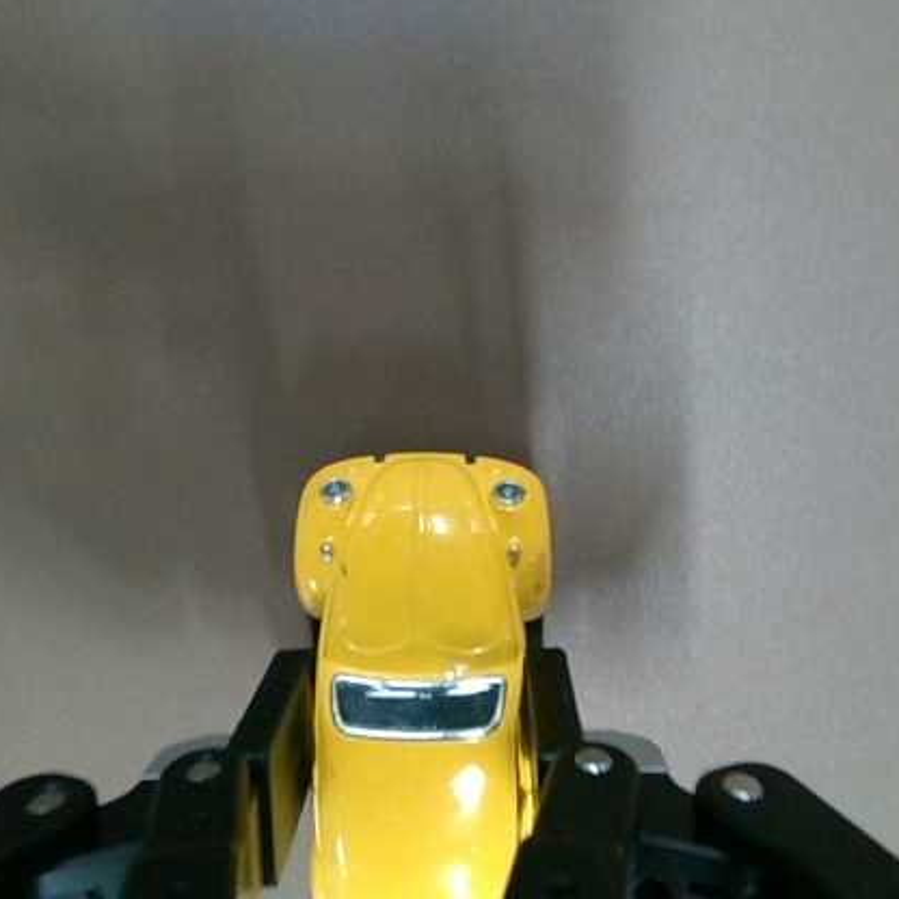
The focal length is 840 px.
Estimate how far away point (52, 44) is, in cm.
15.1
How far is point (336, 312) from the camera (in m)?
0.159
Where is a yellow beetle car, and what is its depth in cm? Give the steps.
Position in the image: (420, 547)
Opposite edges: (316, 676), (524, 676)
Size in the image = 524 - 316 = 208 px
True size ≈ 3.4 cm
Distance from the camera = focal length · true size / size in the image = 840 · 3.4 / 208 = 13.7 cm
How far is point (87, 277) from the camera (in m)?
0.159
